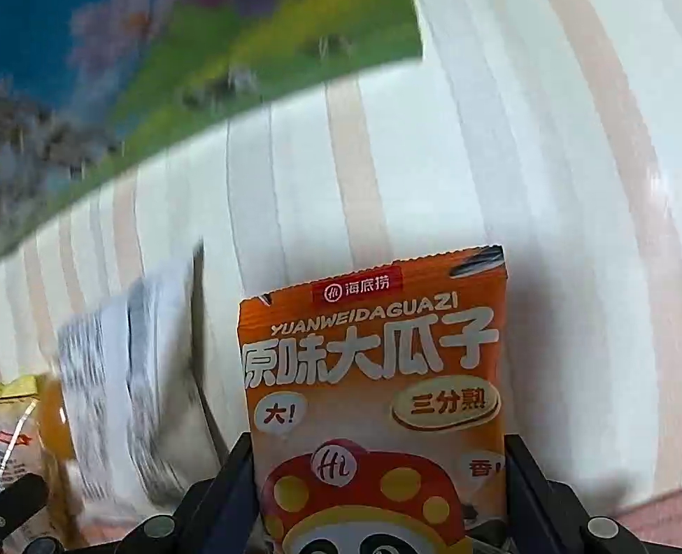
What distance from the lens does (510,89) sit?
0.12 meters

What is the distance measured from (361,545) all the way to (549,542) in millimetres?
46

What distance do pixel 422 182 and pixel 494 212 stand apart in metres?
0.03

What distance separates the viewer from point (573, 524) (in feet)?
0.22

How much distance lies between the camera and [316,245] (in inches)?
5.62

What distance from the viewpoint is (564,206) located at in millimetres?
121

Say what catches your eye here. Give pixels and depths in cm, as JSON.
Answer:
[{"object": "orange seed packet", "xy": [376, 415], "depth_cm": 9.5}]

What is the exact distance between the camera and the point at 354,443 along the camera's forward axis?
0.310ft

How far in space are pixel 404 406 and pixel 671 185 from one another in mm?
114

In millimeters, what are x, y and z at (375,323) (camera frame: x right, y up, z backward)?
(8, -11, -102)

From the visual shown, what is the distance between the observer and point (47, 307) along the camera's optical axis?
198 millimetres

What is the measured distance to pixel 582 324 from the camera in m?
0.12

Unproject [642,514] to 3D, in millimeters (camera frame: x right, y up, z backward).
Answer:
(104, -80, -106)

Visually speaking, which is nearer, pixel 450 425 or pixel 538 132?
pixel 450 425

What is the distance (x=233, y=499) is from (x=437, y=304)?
67 mm

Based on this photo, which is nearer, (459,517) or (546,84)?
(459,517)

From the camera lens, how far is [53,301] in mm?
197
